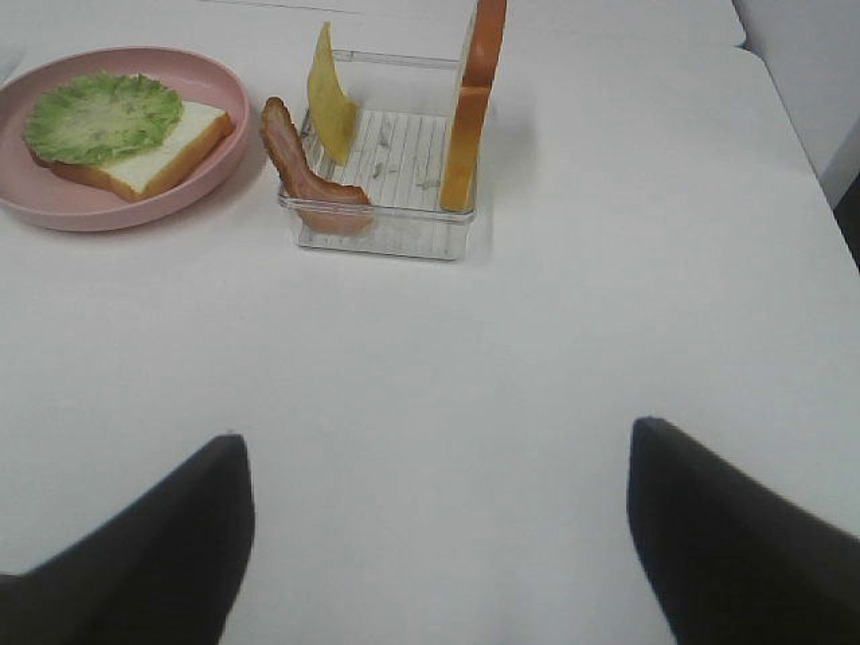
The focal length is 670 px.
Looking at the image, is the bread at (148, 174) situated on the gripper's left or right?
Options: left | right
left
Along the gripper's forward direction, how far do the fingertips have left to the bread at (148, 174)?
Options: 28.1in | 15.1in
15.1in
